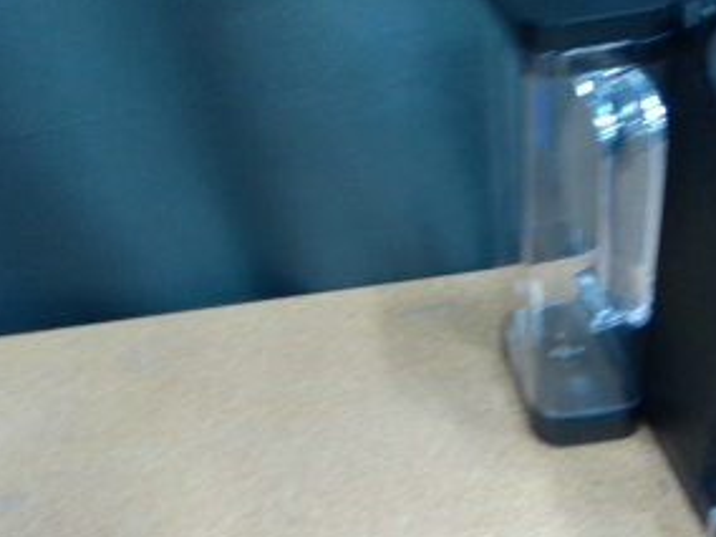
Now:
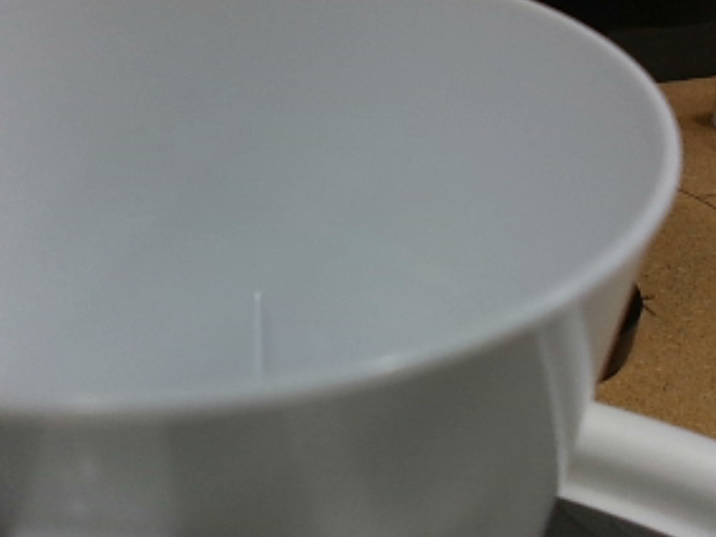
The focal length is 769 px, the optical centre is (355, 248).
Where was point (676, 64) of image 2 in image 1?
out of view
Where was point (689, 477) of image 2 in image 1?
out of view
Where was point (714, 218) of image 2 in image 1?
out of view
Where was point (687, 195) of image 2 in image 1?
out of view
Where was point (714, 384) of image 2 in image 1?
out of view
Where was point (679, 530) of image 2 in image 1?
out of view
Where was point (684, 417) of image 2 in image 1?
out of view
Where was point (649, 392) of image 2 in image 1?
out of view
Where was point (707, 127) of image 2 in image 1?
out of view
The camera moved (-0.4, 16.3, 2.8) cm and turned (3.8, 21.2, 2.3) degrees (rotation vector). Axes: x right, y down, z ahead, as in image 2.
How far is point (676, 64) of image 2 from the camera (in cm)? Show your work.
Same point in image 1: out of view, so can't triangulate
Estimated depth ≈ 85.6 cm
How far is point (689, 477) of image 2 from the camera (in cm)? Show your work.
Same point in image 1: out of view, so can't triangulate
Estimated depth ≈ 12.8 cm
